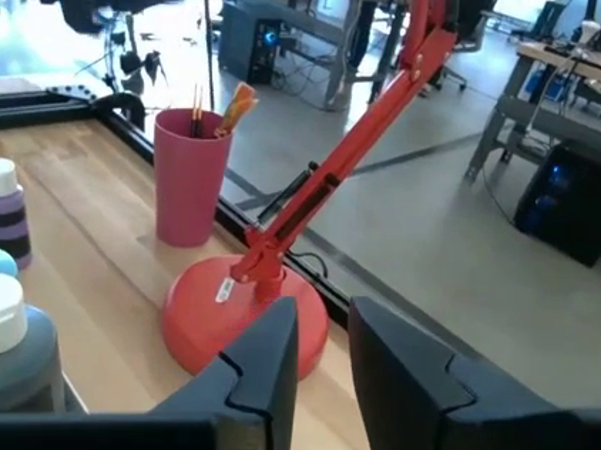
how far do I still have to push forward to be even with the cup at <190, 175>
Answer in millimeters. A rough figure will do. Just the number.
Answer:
346
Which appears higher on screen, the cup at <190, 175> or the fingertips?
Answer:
the cup at <190, 175>
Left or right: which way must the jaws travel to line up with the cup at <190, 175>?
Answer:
left
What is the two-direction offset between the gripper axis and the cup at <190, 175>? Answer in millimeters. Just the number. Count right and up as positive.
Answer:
[-107, -44]
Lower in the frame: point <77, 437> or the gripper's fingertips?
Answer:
point <77, 437>
